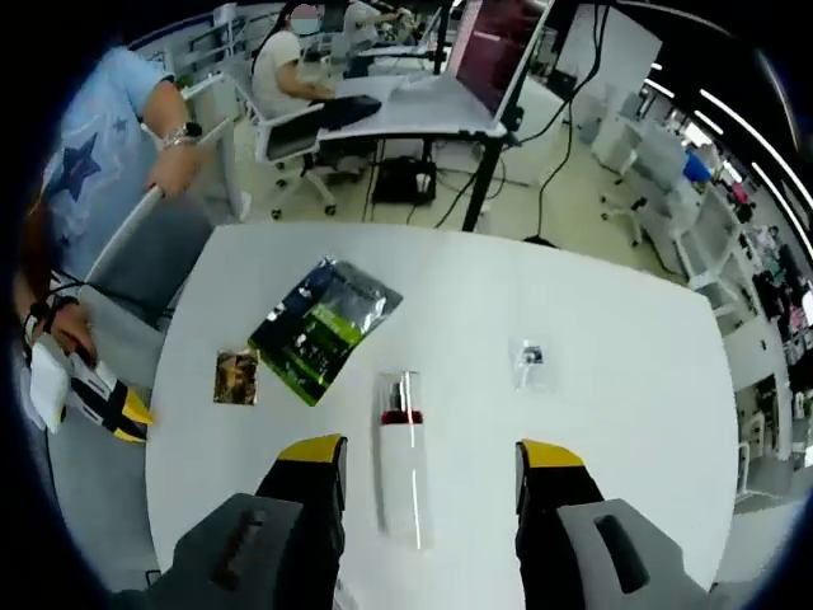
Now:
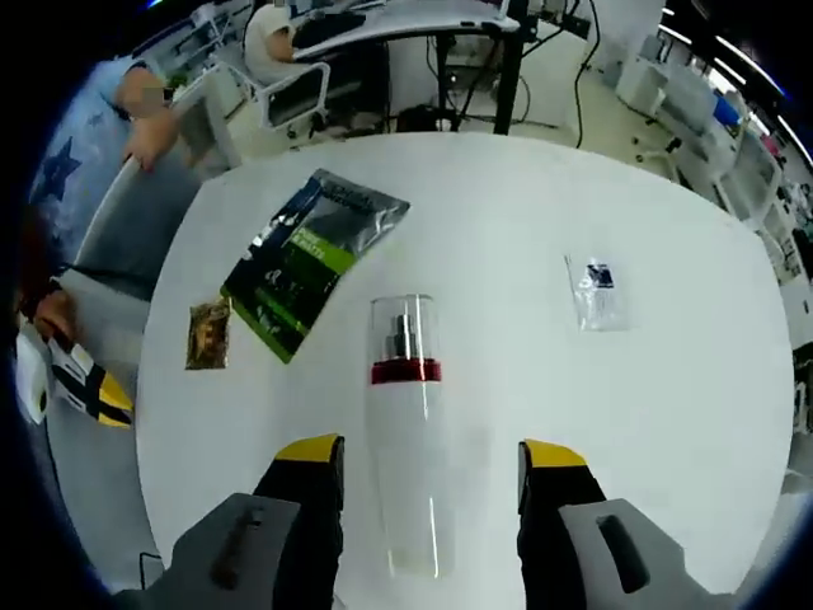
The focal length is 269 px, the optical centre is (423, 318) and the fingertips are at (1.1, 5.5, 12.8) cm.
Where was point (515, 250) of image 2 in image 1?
[474, 336]
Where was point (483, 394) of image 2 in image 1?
[451, 435]
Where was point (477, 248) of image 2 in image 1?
[448, 334]
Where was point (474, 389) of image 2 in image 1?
[445, 431]
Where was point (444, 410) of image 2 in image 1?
[425, 444]
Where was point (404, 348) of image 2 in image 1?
[400, 404]
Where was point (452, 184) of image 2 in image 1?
[433, 281]
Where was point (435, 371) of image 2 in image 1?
[420, 418]
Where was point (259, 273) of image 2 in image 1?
[286, 336]
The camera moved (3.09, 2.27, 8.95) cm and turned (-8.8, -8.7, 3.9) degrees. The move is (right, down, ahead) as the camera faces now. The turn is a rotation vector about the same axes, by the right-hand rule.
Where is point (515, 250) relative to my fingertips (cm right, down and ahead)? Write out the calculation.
Same point in image 1: (474, 336)
Lens distortion: too large to triangulate
Depth ≈ 19.4 cm
Right of the camera ≈ 7.1 cm
Down from the camera ≈ -5.2 cm
Offset = (right, down, depth) - fingertips = (7.1, -5.2, 19.4) - (1.1, 5.5, 12.8) = (6.0, -10.7, 6.6) cm
Is that point where the fingertips would close? no
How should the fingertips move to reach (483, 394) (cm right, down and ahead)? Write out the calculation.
Same point in image 1: (451, 435)
Lens distortion: too large to triangulate
Depth ≈ 16.3 cm
Right of the camera ≈ 3.8 cm
Down from the camera ≈ 4.8 cm
Offset = (right, down, depth) - fingertips = (3.8, 4.8, 16.3) - (1.1, 5.5, 12.8) = (2.7, -0.7, 3.5) cm
Is that point where the fingertips would close? no
